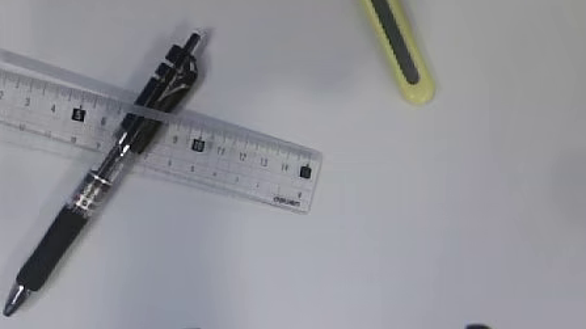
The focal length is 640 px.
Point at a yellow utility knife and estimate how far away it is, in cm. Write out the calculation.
Position in the image: (387, 3)
Edges: (369, 15), (399, 2)
Size in pixels = √((399 - 369)² + (15 - 2)²) = 33 px
Real size ≈ 1.5 cm
Depth = focal length × real size / size in pixels = 640 × 1.5 / 33 = 29.1 cm
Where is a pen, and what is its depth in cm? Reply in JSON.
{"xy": [171, 84], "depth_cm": 28.0}
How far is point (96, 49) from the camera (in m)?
0.28
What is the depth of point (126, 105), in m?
0.28
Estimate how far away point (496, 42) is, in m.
0.30
